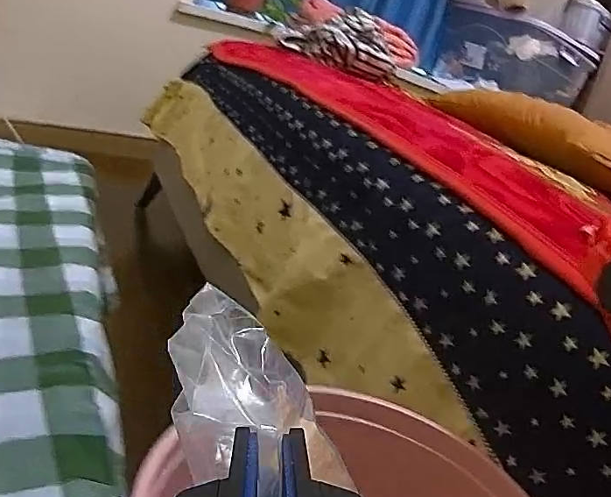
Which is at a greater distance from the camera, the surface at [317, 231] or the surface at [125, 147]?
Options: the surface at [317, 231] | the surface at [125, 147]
the surface at [125, 147]
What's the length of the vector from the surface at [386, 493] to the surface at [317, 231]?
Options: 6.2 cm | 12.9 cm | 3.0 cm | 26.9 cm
26.9 cm
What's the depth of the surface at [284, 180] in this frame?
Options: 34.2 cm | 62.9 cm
62.9 cm
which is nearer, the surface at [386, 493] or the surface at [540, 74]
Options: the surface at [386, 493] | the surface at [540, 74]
the surface at [386, 493]
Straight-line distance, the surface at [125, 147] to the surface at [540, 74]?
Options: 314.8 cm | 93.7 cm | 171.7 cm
171.7 cm
